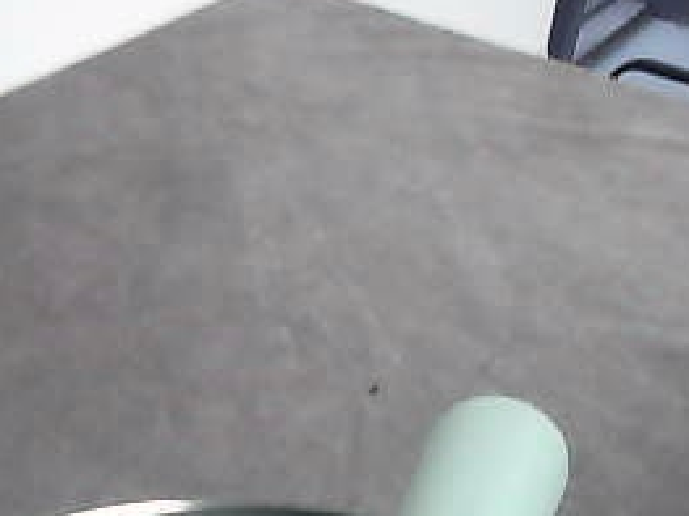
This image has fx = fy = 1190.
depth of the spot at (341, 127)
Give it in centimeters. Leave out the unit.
66.1

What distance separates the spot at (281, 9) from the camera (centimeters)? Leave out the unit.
80.8

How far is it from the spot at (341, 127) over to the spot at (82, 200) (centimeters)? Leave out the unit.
16.3

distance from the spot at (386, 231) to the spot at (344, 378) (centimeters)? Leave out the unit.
12.0

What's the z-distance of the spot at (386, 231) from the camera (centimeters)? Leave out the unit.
57.0

